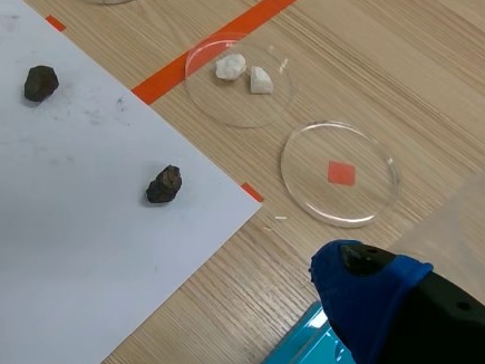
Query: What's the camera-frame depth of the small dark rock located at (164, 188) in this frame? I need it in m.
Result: Estimated at 0.298 metres.
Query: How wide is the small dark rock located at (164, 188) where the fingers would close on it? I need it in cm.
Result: Somewhere near 1.9 centimetres.
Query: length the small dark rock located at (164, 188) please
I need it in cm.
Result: close to 2.8 centimetres
